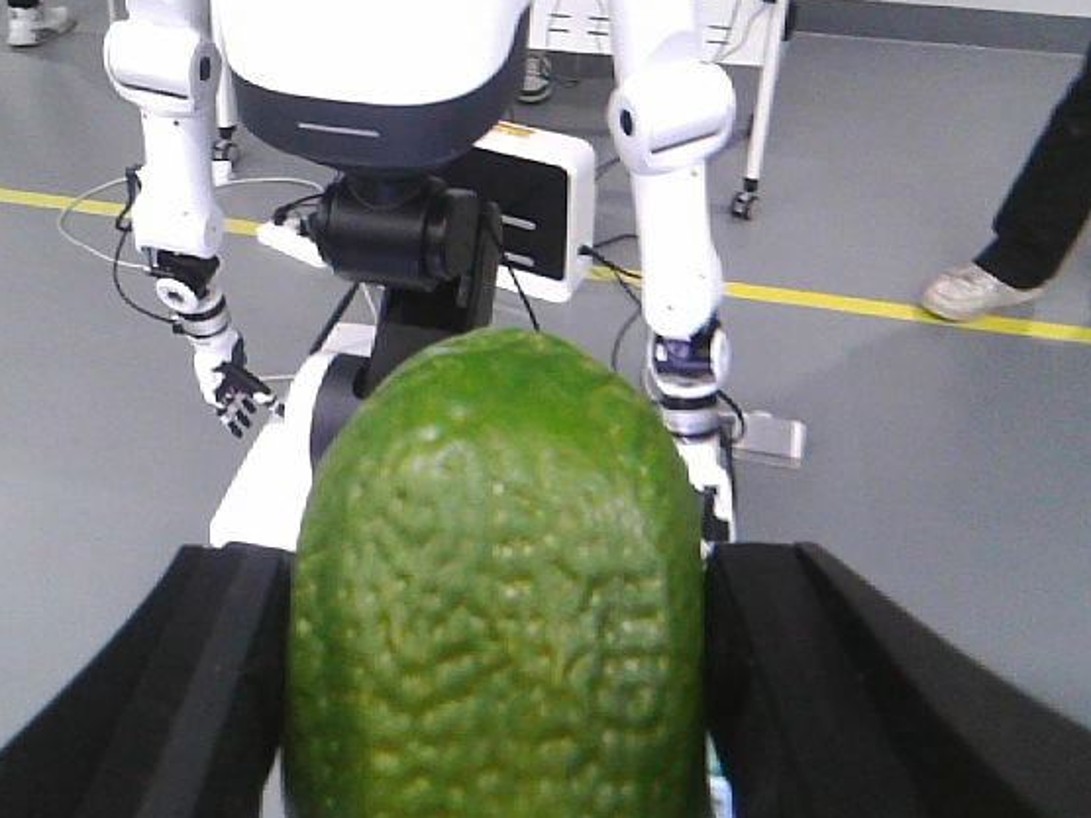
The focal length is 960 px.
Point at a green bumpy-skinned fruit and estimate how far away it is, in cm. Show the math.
Pixel: (495, 620)
Endpoints: (293, 593), (701, 593)
Span in pixels = 701 − 293 = 408 px
Real span ≈ 4.6 cm
Depth = focal length × real span ÷ span in pixels = 960 × 4.6 ÷ 408 = 10.8 cm
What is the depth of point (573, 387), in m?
0.115
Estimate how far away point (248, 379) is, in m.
1.286
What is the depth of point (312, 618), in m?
0.107
